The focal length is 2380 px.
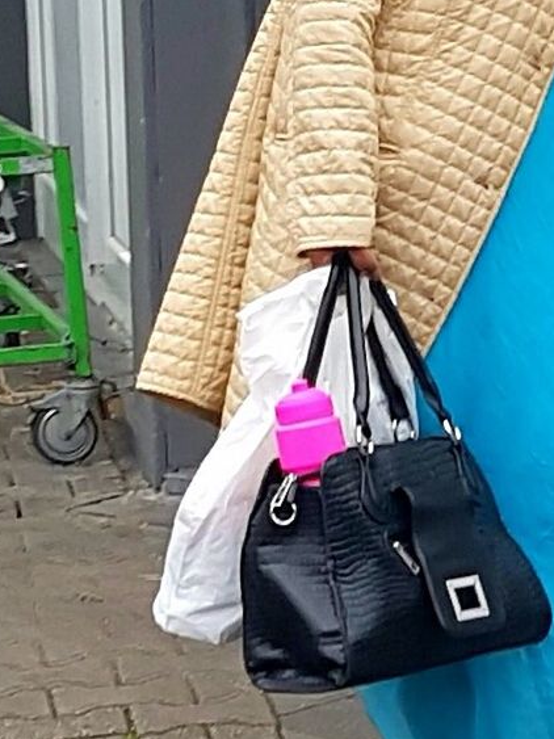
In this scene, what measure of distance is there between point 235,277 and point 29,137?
3.32 meters

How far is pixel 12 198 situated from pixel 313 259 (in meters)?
4.52

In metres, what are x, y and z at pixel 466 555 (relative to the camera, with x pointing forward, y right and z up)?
(3.10, 0.25, -0.24)

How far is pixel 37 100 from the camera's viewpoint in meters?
9.95

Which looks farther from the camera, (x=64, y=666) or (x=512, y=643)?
(x=64, y=666)

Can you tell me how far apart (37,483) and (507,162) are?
125 inches

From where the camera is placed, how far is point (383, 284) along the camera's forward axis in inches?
126

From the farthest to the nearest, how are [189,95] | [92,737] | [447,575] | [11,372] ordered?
[11,372], [189,95], [92,737], [447,575]

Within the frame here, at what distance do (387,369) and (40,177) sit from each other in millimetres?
6931

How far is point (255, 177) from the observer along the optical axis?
3337mm

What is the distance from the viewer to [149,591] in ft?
17.2

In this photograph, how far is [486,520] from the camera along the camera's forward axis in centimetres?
316

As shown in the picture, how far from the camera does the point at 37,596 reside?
5258 millimetres

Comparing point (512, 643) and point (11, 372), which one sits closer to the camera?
point (512, 643)

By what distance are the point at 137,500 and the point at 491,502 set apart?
9.29ft

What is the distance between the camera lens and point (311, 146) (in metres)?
3.09

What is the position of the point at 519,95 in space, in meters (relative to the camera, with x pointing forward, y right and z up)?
(3.21, 0.33, 0.37)

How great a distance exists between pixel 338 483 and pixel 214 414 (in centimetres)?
40

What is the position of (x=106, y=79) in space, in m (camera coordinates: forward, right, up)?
(8.01, -0.57, 0.98)

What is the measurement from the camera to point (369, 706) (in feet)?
11.8

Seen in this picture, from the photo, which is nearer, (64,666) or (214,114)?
(64,666)

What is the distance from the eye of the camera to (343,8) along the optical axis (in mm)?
3079

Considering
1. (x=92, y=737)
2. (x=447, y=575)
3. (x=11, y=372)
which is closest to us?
(x=447, y=575)
